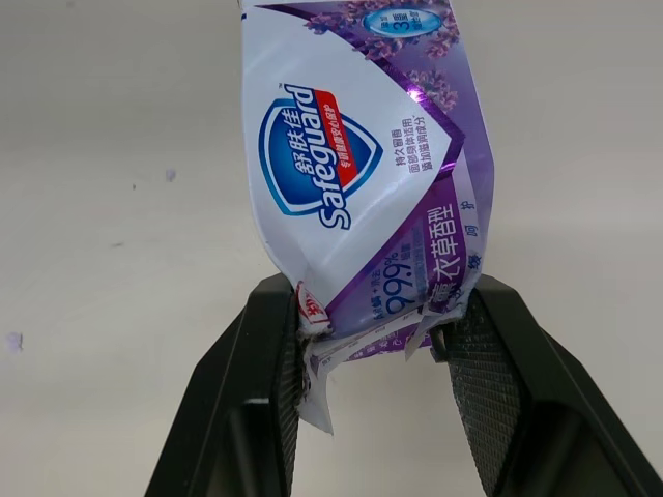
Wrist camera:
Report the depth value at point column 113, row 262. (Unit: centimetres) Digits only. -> 13.1
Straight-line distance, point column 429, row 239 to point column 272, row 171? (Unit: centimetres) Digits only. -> 3.8
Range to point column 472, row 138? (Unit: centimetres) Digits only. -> 9.1
